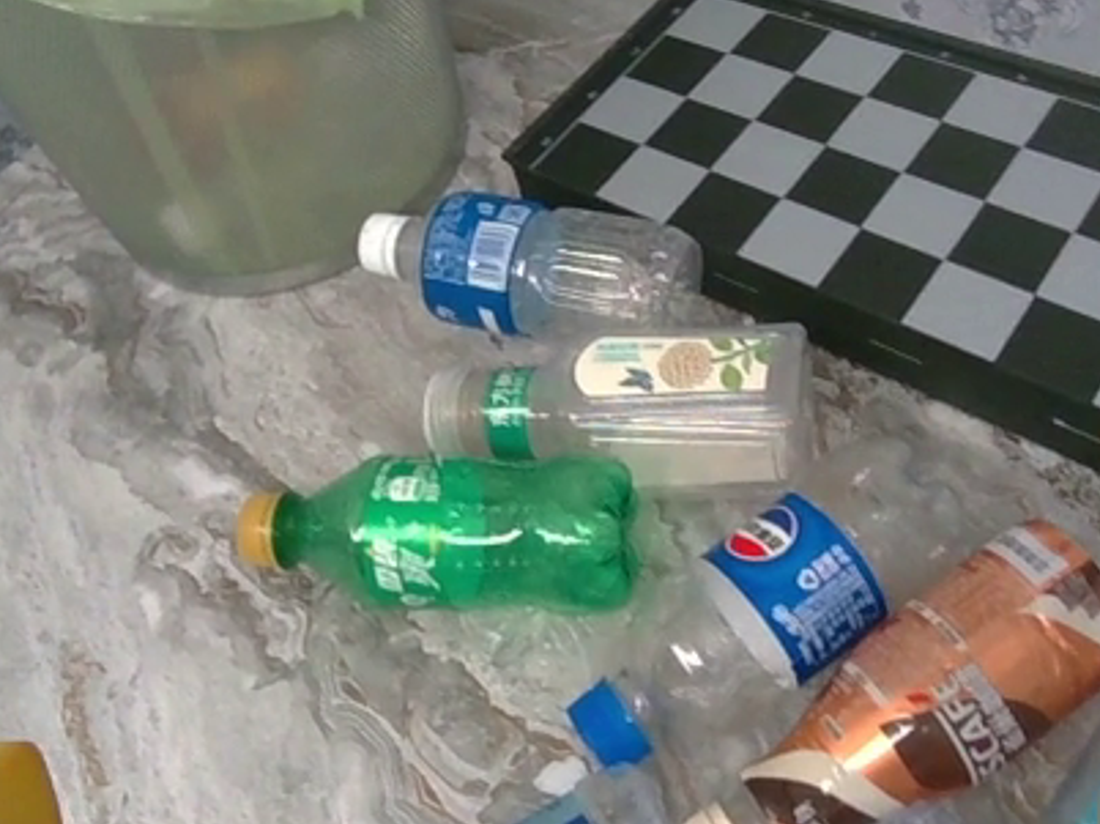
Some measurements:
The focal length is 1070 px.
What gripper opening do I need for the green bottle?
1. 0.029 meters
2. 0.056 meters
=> 2
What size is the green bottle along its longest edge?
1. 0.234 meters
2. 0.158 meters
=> 2
